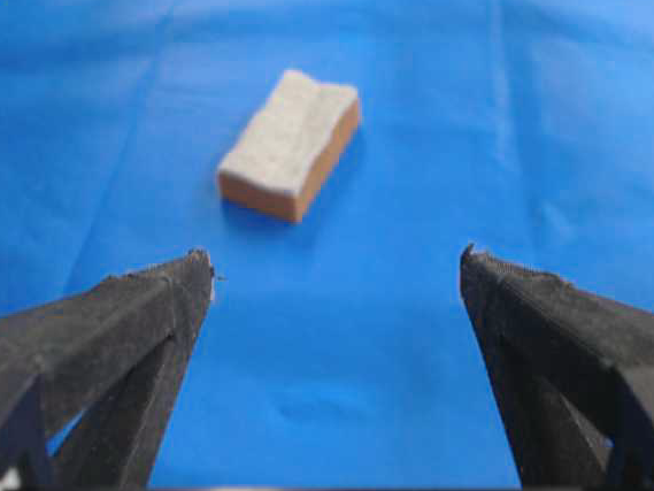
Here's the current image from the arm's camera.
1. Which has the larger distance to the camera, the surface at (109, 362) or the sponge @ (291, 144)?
I'd go with the sponge @ (291, 144).
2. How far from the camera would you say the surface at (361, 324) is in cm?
Estimated at 40.0 centimeters.
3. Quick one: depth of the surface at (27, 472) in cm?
9.0 centimeters from the camera.
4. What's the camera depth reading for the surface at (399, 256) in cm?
43.4 centimeters or so.
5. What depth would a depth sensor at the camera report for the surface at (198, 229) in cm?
I'd say 44.7 centimeters.
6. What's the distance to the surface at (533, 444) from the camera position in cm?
That's 12.6 centimeters.
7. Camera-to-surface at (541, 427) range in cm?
I'd say 12.8 centimeters.
